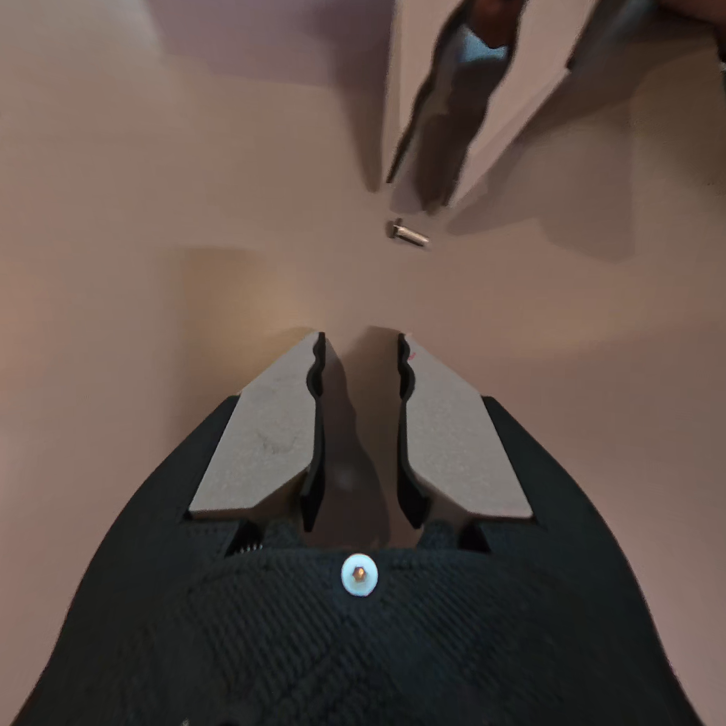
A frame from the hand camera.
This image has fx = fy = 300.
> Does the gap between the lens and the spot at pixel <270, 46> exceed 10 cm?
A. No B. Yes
B.
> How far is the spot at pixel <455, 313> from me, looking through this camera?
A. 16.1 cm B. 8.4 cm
A.
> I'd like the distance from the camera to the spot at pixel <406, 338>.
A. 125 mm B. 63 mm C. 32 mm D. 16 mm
A.
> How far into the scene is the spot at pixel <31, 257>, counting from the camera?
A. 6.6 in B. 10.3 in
A.
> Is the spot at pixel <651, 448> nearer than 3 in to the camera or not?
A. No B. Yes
A.
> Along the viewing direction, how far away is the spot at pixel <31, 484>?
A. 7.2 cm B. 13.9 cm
B.
